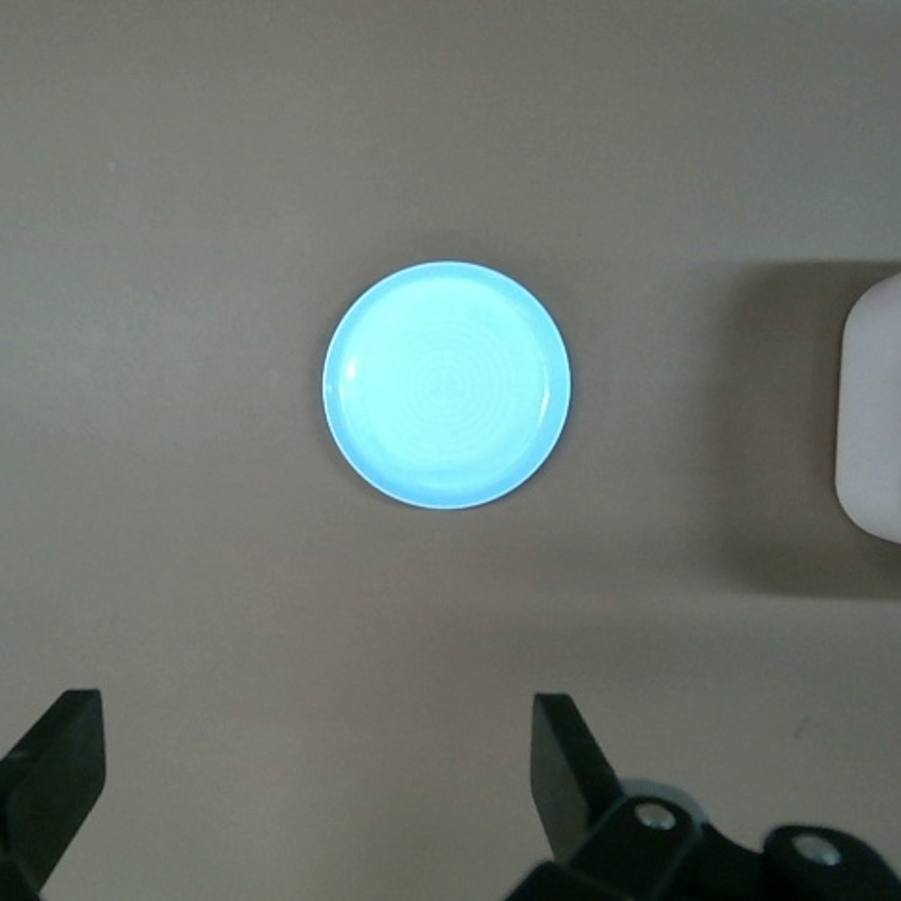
(1) In the hand cam, gripper up or down to aim squarely at the light blue plate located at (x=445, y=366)?
Solution: Needs to go up.
(2) State whether the light blue plate appears left or right of the gripper.
Solution: right
(3) How far is it, along the gripper's heading, from the fingertips to the light blue plate, in inches?
Solution: Estimated 16.0 in.
